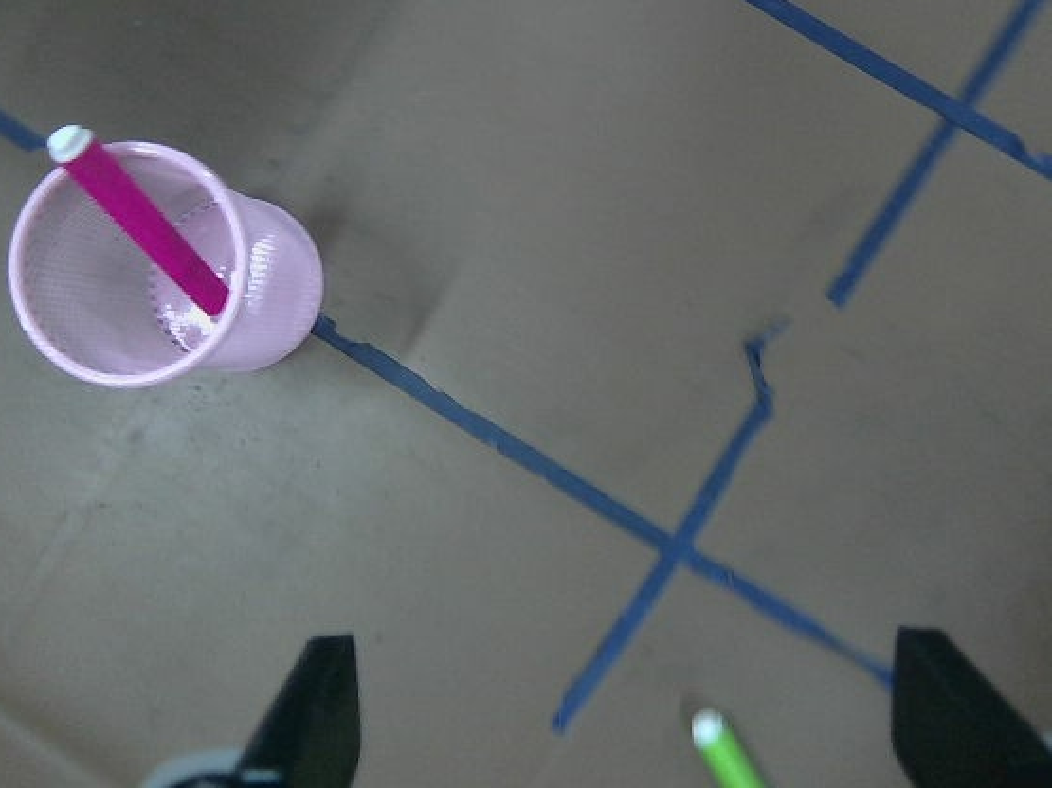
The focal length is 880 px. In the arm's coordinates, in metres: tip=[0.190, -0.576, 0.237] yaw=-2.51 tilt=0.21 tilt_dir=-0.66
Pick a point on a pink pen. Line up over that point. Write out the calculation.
Pink pen: pixel (72, 144)
Going straight down, the gripper lands at: (616, 516)
Offset right in the image ≈ -0.184 m
Offset up in the image ≈ 0.141 m
Image right, in the arm's axes = (cos(yaw), sin(yaw)) = (cos(-2.51), sin(-2.51)) = (-0.807, -0.590)
Image up, in the arm's axes = (-sin(yaw), cos(yaw)) = (0.590, -0.807)
Move = offset right × image right + offset up × image up = -0.184 × (-0.807, -0.590) + 0.141 × (0.590, -0.807) = (0.232, -0.005) m
New position = tip + move = (0.190, -0.576) + (0.232, -0.005) = (0.422, -0.581) m
Distance to move = √(0.232² + (-0.005)²) = 0.232 m
Lined up already (within 0.02 m)? 0.232 ≥ 0.02, so no
